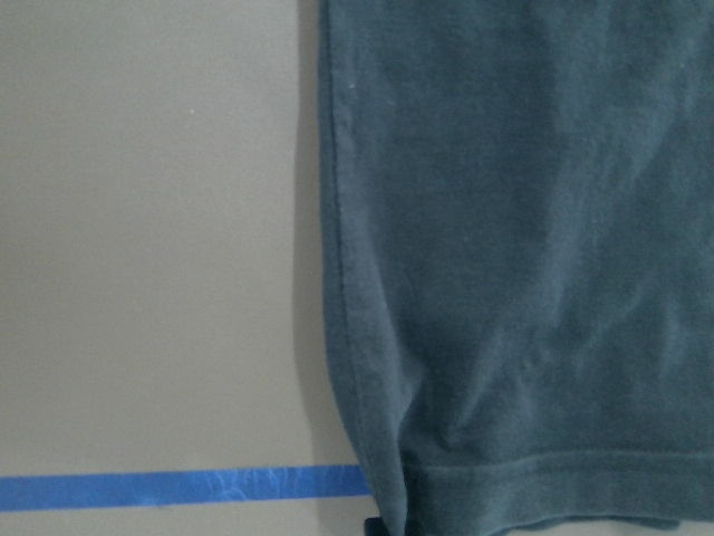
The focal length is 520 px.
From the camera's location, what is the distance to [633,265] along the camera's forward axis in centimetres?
17.4

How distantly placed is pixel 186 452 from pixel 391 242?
8.6 cm

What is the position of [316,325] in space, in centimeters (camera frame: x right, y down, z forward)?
(-1.2, 1.6, 15.5)

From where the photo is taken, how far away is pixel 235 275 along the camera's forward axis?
14.9 cm

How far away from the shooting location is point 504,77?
0.161 meters

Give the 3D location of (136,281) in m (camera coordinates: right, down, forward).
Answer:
(-0.061, 0.003, 0.144)

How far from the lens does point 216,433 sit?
0.496ft

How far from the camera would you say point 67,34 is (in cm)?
13.5

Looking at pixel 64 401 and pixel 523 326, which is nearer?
pixel 64 401

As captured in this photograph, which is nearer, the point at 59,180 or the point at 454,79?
the point at 59,180

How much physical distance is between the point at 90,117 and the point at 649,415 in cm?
19.8

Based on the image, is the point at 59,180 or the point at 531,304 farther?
the point at 531,304

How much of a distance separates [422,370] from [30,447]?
0.112 m

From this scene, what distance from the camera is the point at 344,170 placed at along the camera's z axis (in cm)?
15.2

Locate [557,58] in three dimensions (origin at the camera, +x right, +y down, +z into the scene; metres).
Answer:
(0.063, -0.067, 0.163)

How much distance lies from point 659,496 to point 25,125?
0.755 feet

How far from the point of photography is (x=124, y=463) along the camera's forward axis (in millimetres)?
147

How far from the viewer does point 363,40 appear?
152mm

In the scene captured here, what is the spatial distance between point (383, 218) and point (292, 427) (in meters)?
0.068

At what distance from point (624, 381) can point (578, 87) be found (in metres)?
0.098

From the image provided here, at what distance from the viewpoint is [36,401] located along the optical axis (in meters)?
0.141
